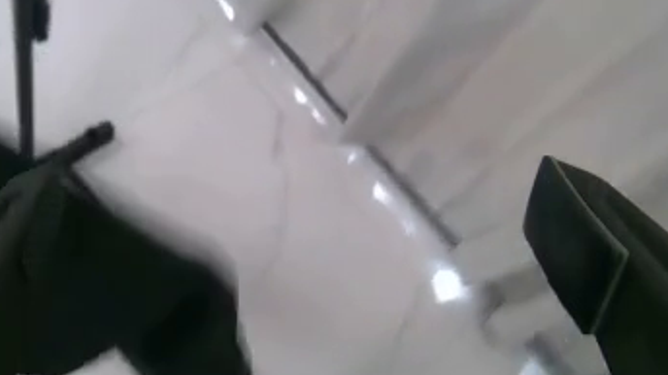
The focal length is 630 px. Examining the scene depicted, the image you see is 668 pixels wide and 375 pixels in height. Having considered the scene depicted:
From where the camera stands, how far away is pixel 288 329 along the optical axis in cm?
125.2

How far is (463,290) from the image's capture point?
1433 millimetres

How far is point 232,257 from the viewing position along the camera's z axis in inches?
49.83

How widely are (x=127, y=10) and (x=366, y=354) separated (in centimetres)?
93.6

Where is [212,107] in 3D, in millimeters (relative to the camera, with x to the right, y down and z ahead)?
(-277, -179, 1401)

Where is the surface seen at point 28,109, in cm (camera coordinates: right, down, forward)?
(-48.1, -12.3, 93.6)

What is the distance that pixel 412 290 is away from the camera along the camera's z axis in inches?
55.50

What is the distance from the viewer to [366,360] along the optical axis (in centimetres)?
129.2

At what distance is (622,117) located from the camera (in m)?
1.116

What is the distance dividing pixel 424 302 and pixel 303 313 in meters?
0.287

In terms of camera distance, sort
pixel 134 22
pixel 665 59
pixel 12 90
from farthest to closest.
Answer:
pixel 134 22
pixel 12 90
pixel 665 59

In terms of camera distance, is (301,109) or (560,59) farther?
(301,109)

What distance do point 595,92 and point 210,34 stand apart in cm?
84.2

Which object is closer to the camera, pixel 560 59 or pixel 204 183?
pixel 560 59

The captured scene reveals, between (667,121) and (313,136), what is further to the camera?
(313,136)

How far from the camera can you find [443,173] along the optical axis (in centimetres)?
142.7

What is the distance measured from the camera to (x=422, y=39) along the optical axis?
125.9 centimetres

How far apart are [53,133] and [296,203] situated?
532 millimetres

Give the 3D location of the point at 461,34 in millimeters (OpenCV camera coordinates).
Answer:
(232, -287, 1224)

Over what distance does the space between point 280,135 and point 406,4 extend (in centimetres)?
39.4

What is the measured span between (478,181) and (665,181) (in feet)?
1.226

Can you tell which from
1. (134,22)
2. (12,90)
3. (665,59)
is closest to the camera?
(665,59)

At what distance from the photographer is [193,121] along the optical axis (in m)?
1.366
